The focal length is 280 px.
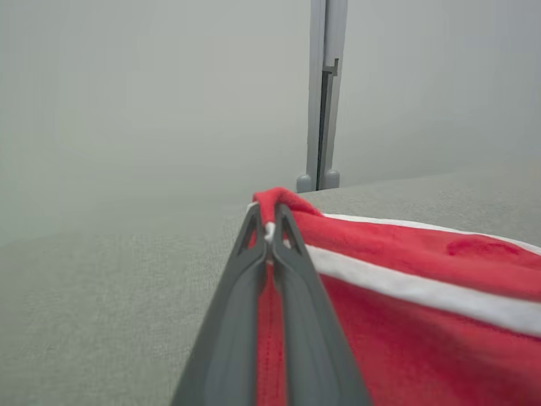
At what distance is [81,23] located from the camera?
0.442 meters

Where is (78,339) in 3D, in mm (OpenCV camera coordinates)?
(-150, 107, 213)

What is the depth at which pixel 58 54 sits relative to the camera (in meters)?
0.458

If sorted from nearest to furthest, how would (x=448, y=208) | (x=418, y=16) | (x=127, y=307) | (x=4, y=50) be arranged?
(x=127, y=307) → (x=448, y=208) → (x=4, y=50) → (x=418, y=16)

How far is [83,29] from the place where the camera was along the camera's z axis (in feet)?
1.463

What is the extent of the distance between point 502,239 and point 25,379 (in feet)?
1.389

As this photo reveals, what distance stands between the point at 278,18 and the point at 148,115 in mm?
310

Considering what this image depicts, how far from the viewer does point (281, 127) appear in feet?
1.999

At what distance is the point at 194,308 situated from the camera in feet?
0.754

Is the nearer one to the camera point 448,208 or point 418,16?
point 448,208

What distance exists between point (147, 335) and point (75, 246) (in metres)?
0.171

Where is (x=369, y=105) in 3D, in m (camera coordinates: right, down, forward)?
(0.230, -0.226, 0.625)

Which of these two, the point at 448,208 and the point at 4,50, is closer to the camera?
the point at 448,208

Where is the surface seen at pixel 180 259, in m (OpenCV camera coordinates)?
(-0.091, 0.057, 0.281)

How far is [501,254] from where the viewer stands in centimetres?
23.9

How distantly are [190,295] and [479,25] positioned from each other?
2.548 ft

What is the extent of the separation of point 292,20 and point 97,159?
47.9 centimetres

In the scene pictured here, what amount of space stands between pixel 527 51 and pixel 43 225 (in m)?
1.212

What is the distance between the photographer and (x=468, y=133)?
70.6 centimetres

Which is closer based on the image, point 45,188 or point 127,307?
point 127,307

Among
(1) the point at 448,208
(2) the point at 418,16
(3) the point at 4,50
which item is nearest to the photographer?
(1) the point at 448,208

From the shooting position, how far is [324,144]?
0.667 metres

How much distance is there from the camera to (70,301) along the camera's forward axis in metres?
0.245
